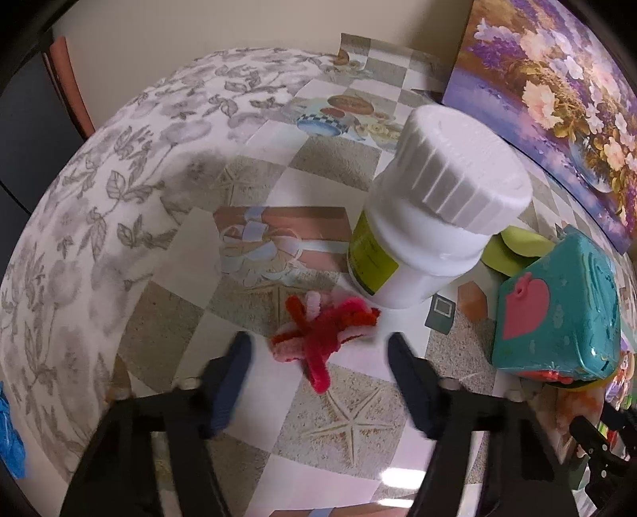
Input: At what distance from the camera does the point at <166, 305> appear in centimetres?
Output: I'd say 13 centimetres.
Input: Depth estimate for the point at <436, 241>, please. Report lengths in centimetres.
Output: Close to 8 centimetres.
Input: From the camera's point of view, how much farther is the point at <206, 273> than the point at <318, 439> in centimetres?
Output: That's about 3 centimetres.
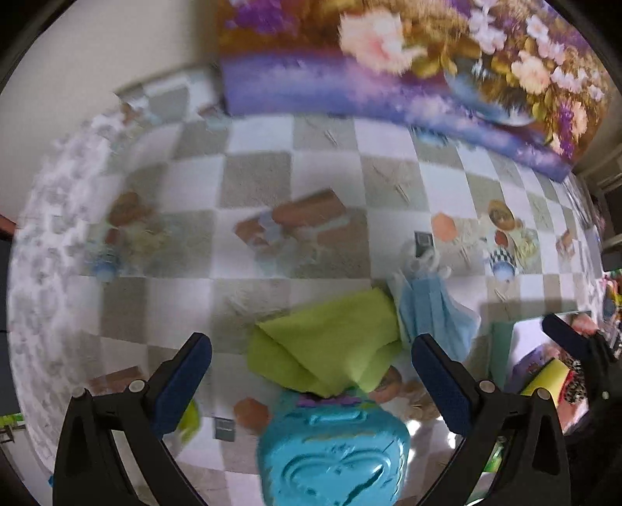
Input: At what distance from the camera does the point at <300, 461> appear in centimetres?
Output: I'd say 9 centimetres.
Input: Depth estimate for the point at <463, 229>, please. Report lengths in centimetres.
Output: Close to 21 centimetres.
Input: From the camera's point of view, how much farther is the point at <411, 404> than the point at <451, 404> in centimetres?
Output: That's about 11 centimetres.
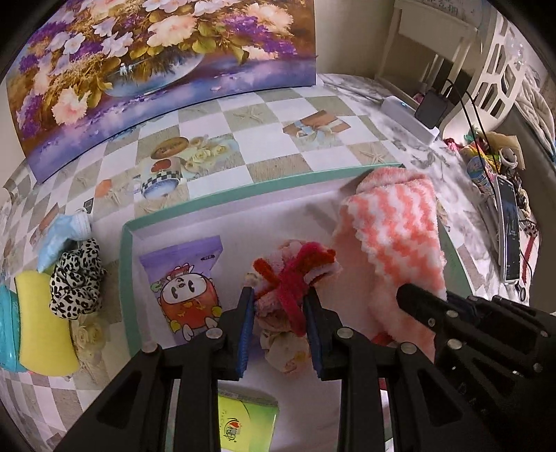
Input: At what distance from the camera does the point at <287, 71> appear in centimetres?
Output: I'd say 29 centimetres.
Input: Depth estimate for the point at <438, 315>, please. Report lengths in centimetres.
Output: Close to 8 centimetres.
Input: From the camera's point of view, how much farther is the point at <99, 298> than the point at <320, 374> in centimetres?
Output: That's about 7 centimetres.
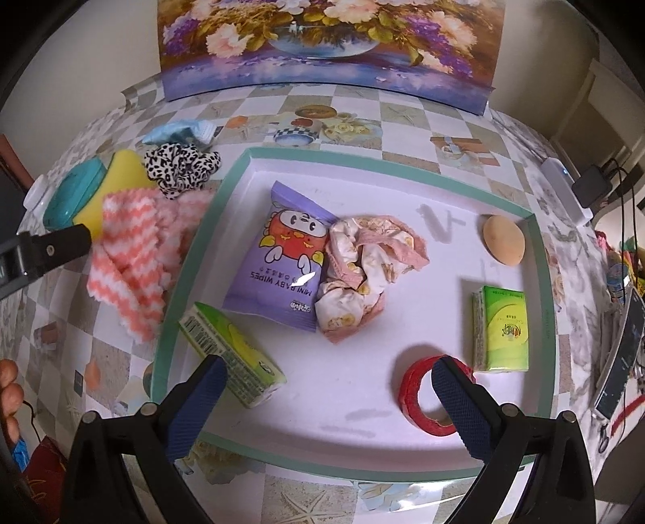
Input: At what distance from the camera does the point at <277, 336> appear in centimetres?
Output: I'd say 16 centimetres.
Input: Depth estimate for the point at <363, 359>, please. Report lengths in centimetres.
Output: Close to 16 centimetres.
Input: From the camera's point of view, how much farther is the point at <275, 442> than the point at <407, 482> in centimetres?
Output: That's about 3 centimetres.
